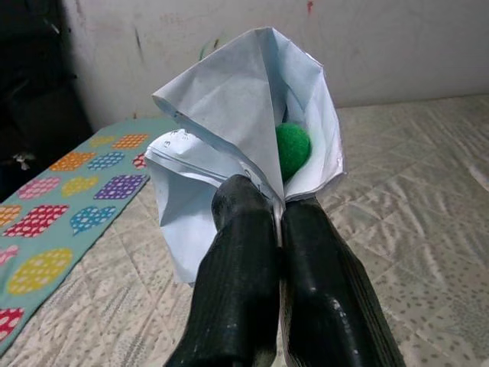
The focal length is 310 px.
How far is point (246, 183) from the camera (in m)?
0.09
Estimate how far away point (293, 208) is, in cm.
8.0
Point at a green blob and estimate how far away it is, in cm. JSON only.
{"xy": [293, 138], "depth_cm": 10.5}
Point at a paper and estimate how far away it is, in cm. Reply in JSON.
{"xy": [230, 101], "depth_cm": 9.5}
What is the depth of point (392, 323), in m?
0.47
